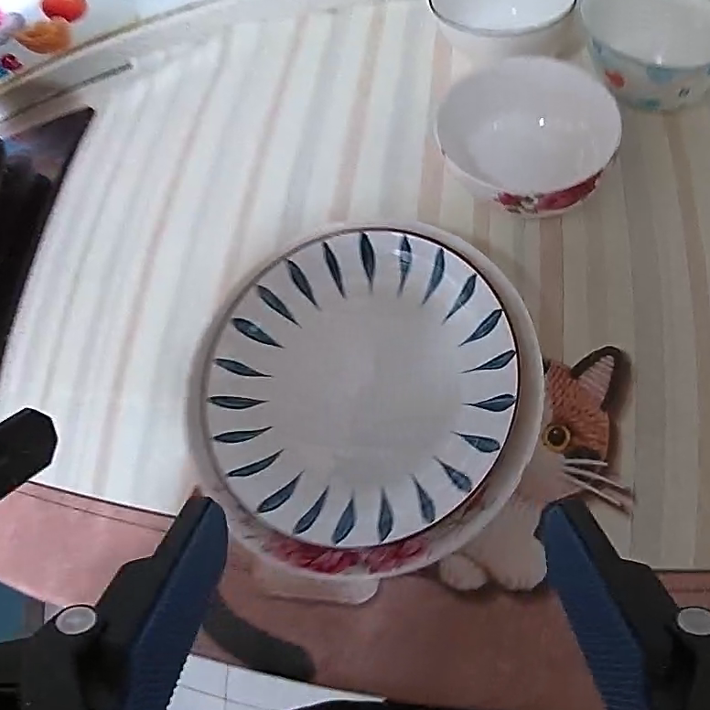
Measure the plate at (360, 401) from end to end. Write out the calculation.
True size ≈ 18.1 cm
Opposite edges: (327, 546), (394, 228)
Apparent size = √((394 - 327)² + (546 - 228)²) = 325 px
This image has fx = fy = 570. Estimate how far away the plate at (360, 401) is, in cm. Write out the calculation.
Distance = focal length · true size / apparent size = 570 · 18.1 / 325 = 31.7 cm
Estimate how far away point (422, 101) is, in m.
0.408
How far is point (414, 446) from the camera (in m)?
0.304
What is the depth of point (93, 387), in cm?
40.4
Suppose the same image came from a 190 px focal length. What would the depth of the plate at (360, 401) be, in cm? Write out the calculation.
Distance = focal length · true size / apparent size = 190 · 18.1 / 325 = 10.6 cm
